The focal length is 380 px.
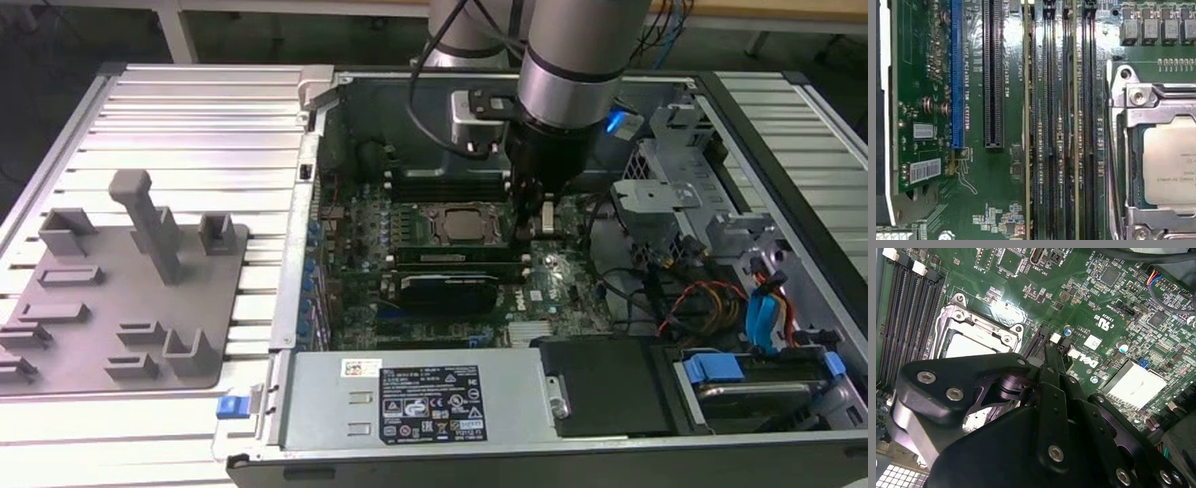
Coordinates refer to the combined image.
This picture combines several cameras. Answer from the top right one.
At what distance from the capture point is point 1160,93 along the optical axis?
0.614 ft

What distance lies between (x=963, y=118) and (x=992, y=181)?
0.036 m

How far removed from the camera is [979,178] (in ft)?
0.634

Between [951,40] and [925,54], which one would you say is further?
[951,40]

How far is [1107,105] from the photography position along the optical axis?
0.190 m

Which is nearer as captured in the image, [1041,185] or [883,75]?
[883,75]

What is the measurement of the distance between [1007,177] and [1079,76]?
64mm

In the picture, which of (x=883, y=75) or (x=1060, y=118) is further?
(x=1060, y=118)

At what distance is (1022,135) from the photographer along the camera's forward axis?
0.630 feet

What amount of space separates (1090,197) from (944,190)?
7.4 centimetres

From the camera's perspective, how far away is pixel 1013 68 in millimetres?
195

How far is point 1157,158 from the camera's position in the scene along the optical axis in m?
0.183

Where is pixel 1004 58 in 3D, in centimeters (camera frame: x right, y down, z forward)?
(-1.6, -3.1, 19.6)

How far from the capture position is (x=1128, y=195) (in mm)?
185

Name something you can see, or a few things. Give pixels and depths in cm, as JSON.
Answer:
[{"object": "CPU", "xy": [1186, 154], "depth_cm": 18.3}]

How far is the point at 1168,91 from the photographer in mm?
188

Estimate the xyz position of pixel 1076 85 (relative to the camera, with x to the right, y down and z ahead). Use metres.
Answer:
(0.021, -0.017, 0.190)
